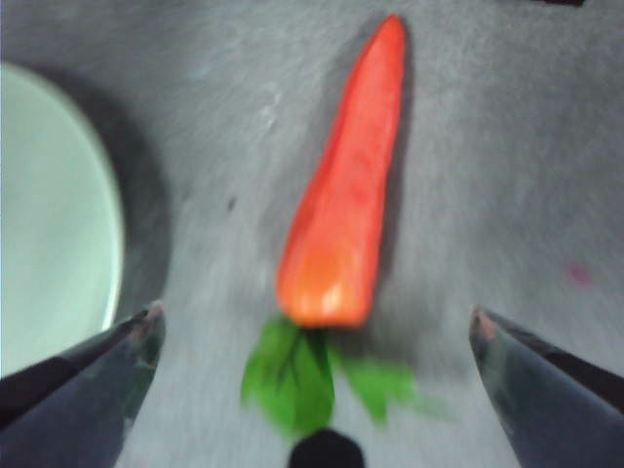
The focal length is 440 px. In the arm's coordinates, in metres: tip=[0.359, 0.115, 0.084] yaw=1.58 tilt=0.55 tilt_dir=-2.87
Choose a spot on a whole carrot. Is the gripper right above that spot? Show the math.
Whole carrot: at (328, 267)
Going straight down, the gripper lands at: (333, 314)
Offset right in the image ≈ -0.003 m
Offset up in the image ≈ 0.018 m
Image right, in the arm's axes = (cos(yaw), sin(yaw)) = (cos(1.58), sin(1.58)) = (-0.009, 1.000)
Image up, in the arm's axes = (-sin(yaw), cos(yaw)) = (-1.000, -0.009)
Move = offset right × image right + offset up × image up = -0.003 × (-0.009, 1.000) + 0.018 × (-1.000, -0.009) = (-0.018, -0.003) m
Target = tip + move = (0.359, 0.115) + (-0.018, -0.003) = (0.341, 0.112) m
Length of the move = √((-0.018)² + (-0.003)²) = 0.018 m
Lined up (within 0.02 m)? 0.018 < 0.02, so yes
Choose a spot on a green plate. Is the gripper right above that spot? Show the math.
Green plate: at (61, 212)
Going straight down, the gripper lands at: (333, 314)
Offset right in the image ≈ -0.148 m
Offset up in the image ≈ 0.050 m
Image right, in the arm's axes = (cos(yaw), sin(yaw)) = (cos(1.58), sin(1.58)) = (-0.009, 1.000)
Image up, in the arm's axes = (-sin(yaw), cos(yaw)) = (-1.000, -0.009)
Move = offset right × image right + offset up × image up = -0.148 × (-0.009, 1.000) + 0.050 × (-1.000, -0.009) = (-0.049, -0.148) m
Target = tip + move = (0.359, 0.115) + (-0.049, -0.148) = (0.310, -0.033) m
Length of the move = √((-0.049)² + (-0.148)²) = 0.156 m
Lined up (within 0.02 m)? 0.156 ≥ 0.02, so no
